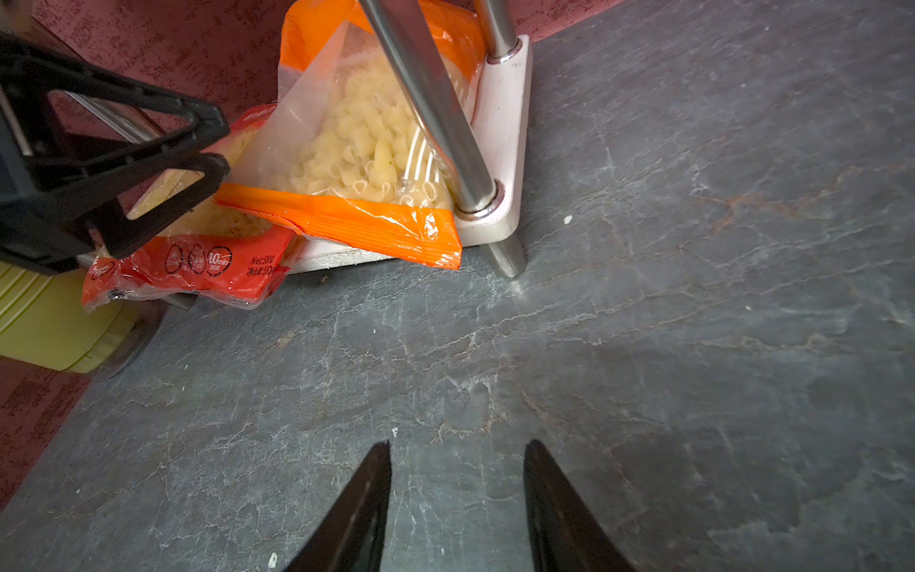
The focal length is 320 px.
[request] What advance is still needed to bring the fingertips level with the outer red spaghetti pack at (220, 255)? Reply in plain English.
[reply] Depth-wise, along the approach, the outer red spaghetti pack at (220, 255) lies in front of the fingers by 15.6 centimeters.
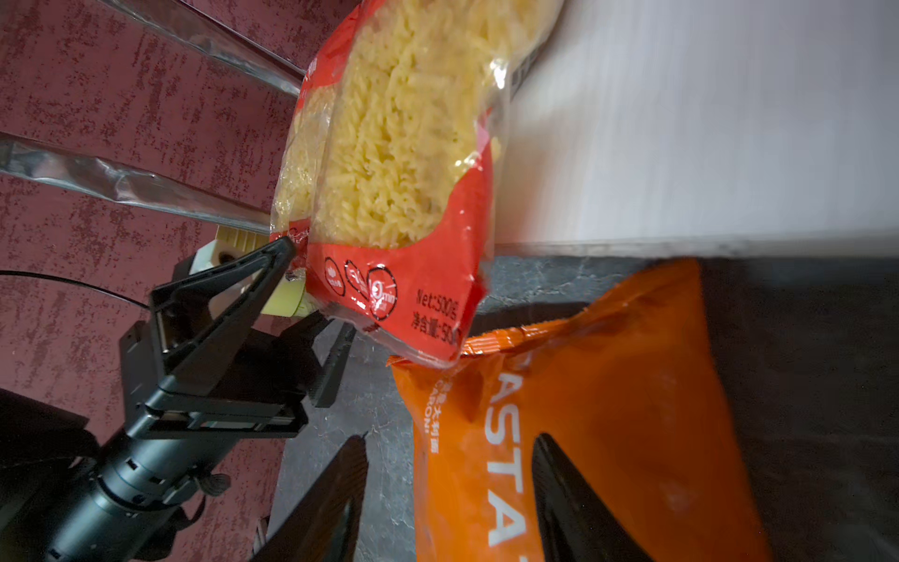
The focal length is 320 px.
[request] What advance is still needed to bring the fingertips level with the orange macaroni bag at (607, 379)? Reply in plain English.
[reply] Depth-wise, along the approach, the orange macaroni bag at (607, 379) lies in front of the fingers by 2.0 centimeters.
